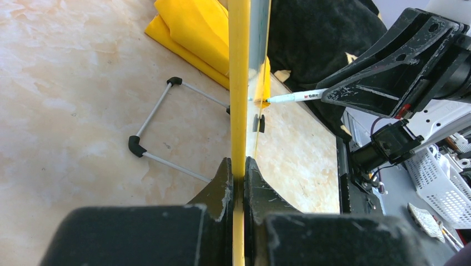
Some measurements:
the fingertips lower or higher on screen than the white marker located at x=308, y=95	Lower
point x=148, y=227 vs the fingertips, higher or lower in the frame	Lower
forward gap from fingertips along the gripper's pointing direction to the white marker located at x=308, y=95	11 cm
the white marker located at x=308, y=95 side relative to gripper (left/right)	Right
